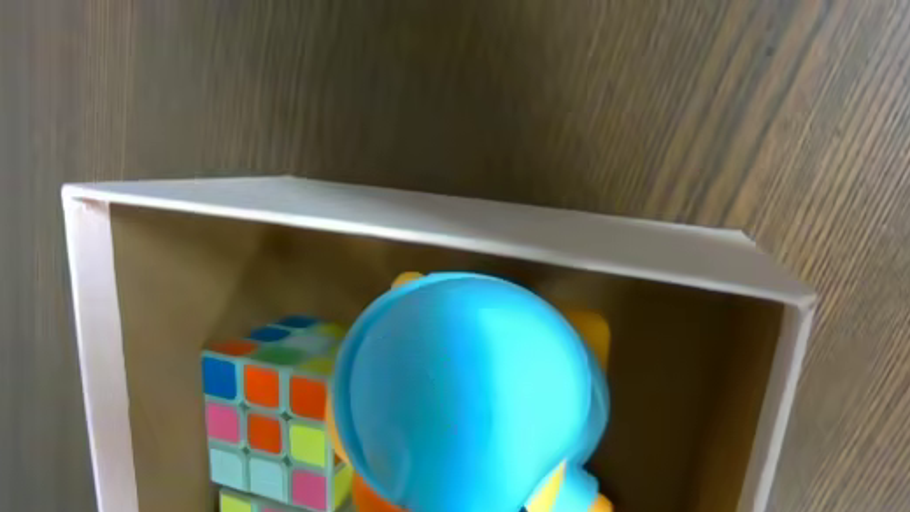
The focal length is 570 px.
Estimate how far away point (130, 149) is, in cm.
27.3
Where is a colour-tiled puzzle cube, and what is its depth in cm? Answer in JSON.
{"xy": [267, 370], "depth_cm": 20.3}
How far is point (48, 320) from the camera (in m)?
0.321
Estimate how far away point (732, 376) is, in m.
0.193
